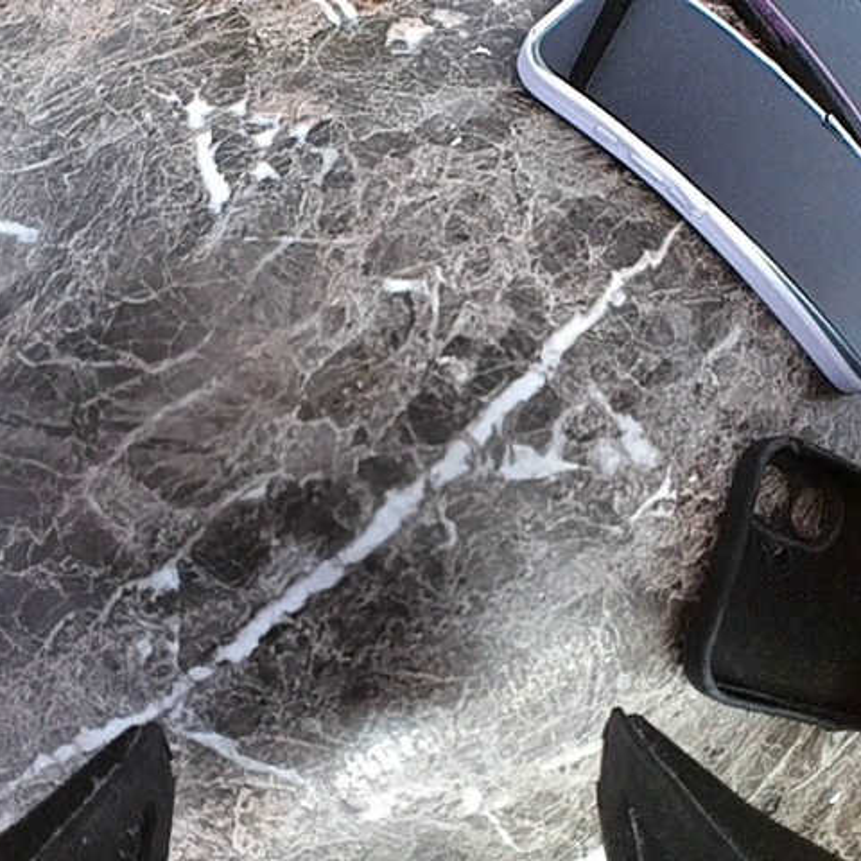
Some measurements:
### How should I move, left or right, to get my gripper in line with the phone case at (824, 623)?
right

### Along the approach axis, how far is the phone case at (824, 623) ahead of the jaws? Roughly is fine.
47 millimetres more.

